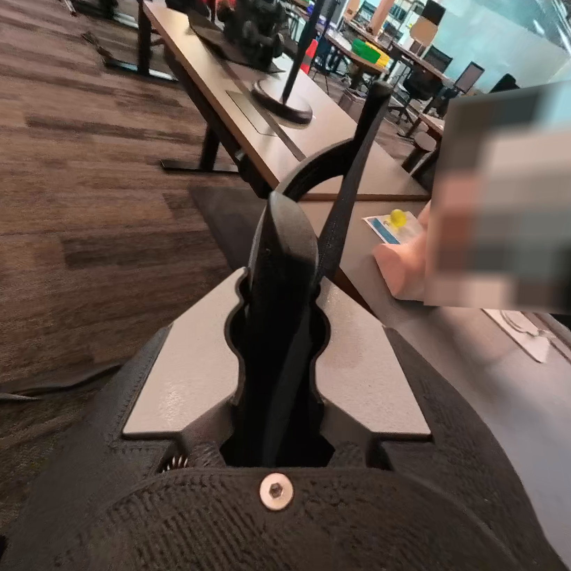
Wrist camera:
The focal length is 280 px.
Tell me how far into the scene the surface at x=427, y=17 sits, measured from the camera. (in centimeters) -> It's roughly 406.3 cm from the lens.
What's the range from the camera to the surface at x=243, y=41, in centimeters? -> About 122.0 cm from the camera.
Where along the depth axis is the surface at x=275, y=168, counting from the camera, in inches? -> Roughly 30.2 in from the viewpoint.
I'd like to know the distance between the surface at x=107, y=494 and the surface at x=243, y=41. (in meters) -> Estimated: 1.582 m.
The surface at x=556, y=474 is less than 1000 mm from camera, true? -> Yes.
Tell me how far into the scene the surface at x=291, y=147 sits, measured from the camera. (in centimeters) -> 89.5 cm.
